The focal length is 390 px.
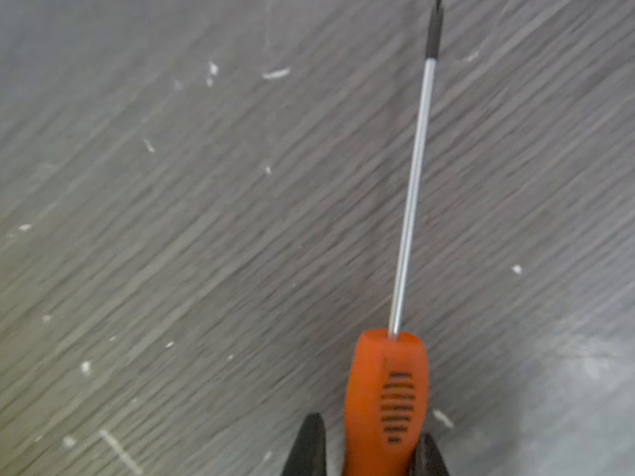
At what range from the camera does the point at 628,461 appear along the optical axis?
8.6 centimetres

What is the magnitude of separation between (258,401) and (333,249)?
44 millimetres

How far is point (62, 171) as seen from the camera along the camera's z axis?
0.119m

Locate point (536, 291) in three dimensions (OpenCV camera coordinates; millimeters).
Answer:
(55, 13, 89)

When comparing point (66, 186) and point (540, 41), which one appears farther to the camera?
point (66, 186)

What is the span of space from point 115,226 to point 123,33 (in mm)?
47

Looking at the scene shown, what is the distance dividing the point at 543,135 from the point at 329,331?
0.234 feet

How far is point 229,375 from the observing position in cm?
11.2

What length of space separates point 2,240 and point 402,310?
0.363ft

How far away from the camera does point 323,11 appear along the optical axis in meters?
0.097

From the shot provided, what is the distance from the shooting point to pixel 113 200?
4.56 inches

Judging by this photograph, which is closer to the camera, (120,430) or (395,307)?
(395,307)

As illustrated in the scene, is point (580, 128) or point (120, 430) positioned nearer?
point (580, 128)

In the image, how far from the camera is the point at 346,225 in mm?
100

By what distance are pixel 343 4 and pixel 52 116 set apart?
0.269 feet

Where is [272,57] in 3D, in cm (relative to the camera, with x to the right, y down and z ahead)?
(-1.0, -4.3, 10.2)

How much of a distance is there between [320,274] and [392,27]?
0.061 metres

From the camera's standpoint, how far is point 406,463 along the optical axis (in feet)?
0.257

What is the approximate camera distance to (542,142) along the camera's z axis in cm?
8.6

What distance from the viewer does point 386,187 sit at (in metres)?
0.097

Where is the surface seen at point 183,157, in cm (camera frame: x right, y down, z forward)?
(-3.4, -2.0, 11.0)
